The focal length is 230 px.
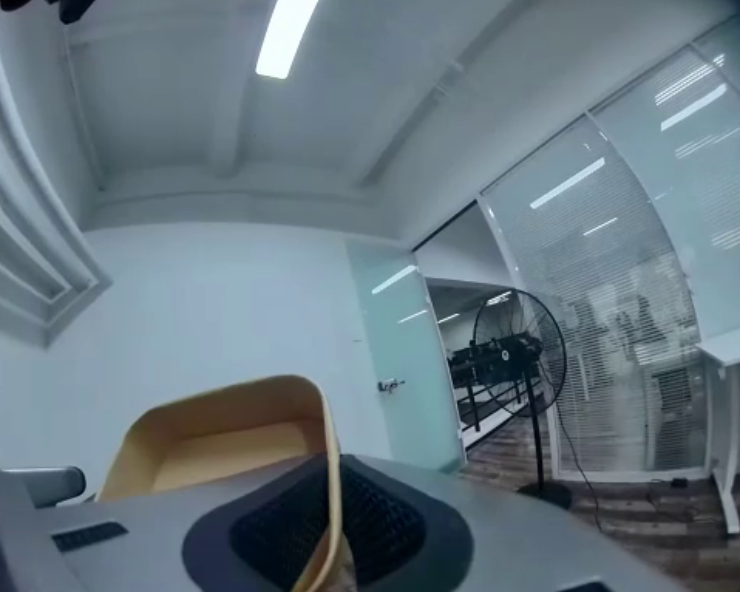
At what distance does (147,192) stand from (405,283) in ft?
9.621

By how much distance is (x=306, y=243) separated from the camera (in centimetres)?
227.1

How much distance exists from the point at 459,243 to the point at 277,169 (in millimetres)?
2352

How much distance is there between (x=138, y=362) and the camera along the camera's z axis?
1099mm

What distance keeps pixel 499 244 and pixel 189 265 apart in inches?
106.74

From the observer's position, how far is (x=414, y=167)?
2935 millimetres

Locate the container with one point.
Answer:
[217, 439]

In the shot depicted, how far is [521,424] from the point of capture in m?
3.064

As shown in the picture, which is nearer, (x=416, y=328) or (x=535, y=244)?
(x=535, y=244)

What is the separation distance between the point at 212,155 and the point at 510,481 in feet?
14.076

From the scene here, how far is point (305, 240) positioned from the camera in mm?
2274

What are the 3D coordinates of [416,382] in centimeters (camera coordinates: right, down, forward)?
(48.7, 85.9, 227.4)

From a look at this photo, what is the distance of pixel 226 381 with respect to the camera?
1391mm

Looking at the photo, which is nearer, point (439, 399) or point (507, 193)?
point (507, 193)

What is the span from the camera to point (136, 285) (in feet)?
4.203

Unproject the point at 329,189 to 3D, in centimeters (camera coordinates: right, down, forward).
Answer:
(-49.3, -141.6, 300.7)

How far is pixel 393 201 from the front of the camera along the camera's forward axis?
10.723 ft
